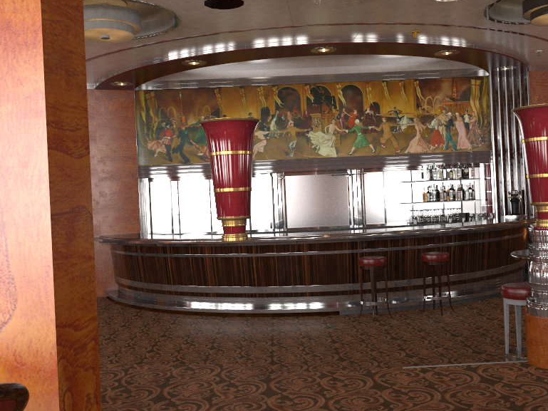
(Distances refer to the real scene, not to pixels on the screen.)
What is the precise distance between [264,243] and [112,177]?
3862 mm

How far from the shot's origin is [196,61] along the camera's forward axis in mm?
9024

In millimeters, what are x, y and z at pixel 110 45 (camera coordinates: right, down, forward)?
(-2109, -2065, 8179)

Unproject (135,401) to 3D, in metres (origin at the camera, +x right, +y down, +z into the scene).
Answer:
(-0.79, 1.12, 3.65)

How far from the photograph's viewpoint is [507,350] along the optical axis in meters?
4.92

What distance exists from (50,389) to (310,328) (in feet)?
19.4

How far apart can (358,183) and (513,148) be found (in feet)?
9.10

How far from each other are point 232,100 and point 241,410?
8.31 m

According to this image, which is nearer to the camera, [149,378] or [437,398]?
[437,398]

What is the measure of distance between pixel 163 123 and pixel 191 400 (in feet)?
26.5

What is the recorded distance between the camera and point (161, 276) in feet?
30.1

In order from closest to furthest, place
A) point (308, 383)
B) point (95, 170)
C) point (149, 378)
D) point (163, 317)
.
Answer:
1. point (308, 383)
2. point (149, 378)
3. point (163, 317)
4. point (95, 170)

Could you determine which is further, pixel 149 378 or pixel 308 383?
pixel 149 378

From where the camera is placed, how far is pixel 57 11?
5.70 feet

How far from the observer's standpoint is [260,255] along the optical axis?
8.34m

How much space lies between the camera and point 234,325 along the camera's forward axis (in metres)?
7.80

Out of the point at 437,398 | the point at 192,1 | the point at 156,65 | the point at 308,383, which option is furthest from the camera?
the point at 156,65

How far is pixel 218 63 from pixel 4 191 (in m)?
7.78

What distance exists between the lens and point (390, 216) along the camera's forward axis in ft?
37.3

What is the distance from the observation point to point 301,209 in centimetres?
1136

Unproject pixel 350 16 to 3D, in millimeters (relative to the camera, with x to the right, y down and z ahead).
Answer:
(892, -2195, 7276)

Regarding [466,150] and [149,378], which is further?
[466,150]

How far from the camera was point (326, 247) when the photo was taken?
8.21 metres
